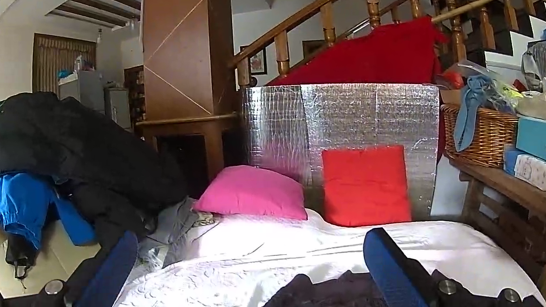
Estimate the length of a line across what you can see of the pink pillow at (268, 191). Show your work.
True size ≈ 36.6 cm
Endpoints: (207, 187), (302, 194)
Apparent size = sqrt((302 - 207)^2 + (194 - 187)^2) = 95 px
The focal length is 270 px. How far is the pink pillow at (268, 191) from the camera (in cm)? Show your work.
Distance from the camera = focal length * true size / apparent size = 270 * 36.6 / 95 = 104.0 cm
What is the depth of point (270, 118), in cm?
138.9
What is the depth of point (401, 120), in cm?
120.4
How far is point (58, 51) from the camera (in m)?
3.809
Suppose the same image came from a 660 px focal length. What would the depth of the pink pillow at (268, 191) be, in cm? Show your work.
Distance from the camera = focal length * true size / apparent size = 660 * 36.6 / 95 = 254.3 cm
